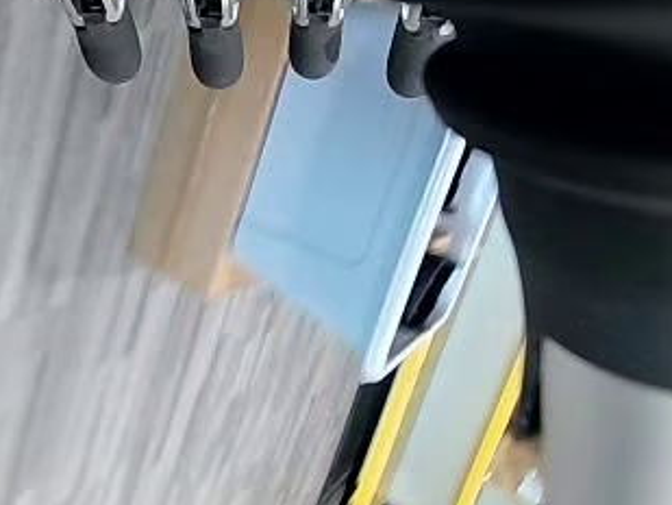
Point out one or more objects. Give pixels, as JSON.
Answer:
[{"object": "plastic box", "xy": [353, 220]}]

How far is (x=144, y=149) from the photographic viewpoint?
2.874 feet

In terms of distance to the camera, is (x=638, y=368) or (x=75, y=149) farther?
(x=75, y=149)

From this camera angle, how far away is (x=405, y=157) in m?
0.768

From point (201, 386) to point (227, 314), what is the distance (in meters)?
0.153

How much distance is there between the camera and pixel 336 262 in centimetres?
80.6

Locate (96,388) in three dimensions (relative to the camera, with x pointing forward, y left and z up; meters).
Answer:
(1.004, 0.361, -0.205)

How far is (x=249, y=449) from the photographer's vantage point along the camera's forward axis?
5.349ft

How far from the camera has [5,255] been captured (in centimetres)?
74.9

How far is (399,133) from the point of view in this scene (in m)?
0.772

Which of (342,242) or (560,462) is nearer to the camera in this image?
(560,462)

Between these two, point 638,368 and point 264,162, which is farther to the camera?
point 264,162

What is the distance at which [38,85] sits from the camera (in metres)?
0.689

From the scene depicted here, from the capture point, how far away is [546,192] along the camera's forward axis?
0.222 feet

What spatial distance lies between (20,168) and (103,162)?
12.2 cm

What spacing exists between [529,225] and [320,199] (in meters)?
0.746

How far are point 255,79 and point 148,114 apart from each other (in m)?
0.147

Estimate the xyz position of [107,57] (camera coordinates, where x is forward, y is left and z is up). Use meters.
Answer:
(0.169, 0.059, 0.051)
